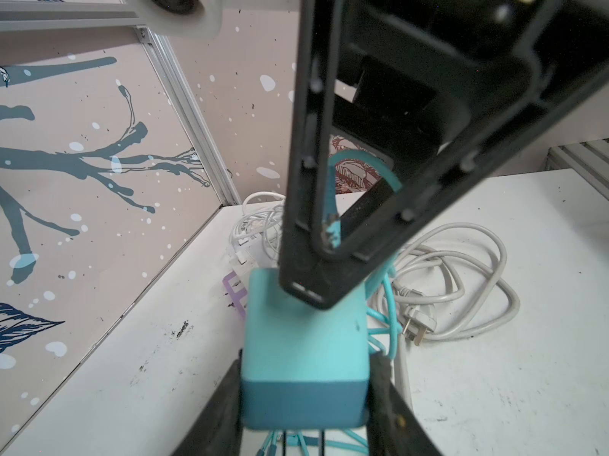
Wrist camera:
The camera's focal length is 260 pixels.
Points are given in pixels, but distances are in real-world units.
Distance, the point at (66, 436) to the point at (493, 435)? Just about 44.0cm.
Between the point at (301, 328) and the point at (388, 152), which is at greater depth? The point at (388, 152) is farther.
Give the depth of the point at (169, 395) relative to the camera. About 30.3cm from the camera.
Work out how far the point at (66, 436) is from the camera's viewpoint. Approximately 30.0cm.
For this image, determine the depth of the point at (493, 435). The depth is 20.1cm.
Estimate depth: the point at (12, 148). Close to 36.2cm.
